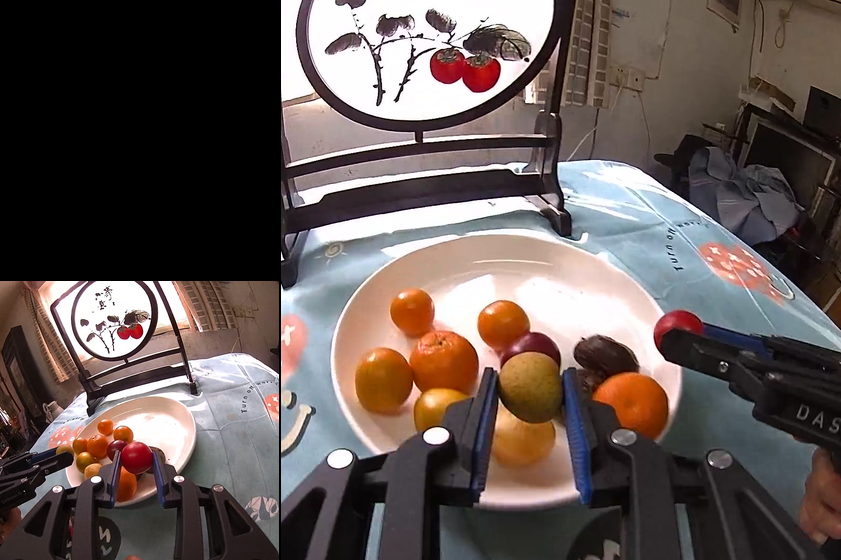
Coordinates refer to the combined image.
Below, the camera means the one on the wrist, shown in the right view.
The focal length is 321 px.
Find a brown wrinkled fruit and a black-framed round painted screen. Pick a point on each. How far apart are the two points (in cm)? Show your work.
Brown wrinkled fruit: pixel (604, 355), depth ≈ 20.7 cm
Black-framed round painted screen: pixel (423, 43), depth ≈ 25.2 cm
Difference across the image ≈ 35.2 cm
Depth difference = 25.2 - 20.7 = 4.5 cm
Total distance = sqrt(difference across the image^2 + depth difference^2) = sqrt(35.2^2 + 4.5^2) = 35.5 cm
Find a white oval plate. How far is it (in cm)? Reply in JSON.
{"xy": [611, 277], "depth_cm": 29.5}
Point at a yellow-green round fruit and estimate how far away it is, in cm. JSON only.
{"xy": [530, 387], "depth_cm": 11.2}
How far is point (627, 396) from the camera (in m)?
0.158
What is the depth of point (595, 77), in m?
0.779
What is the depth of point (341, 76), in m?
0.249
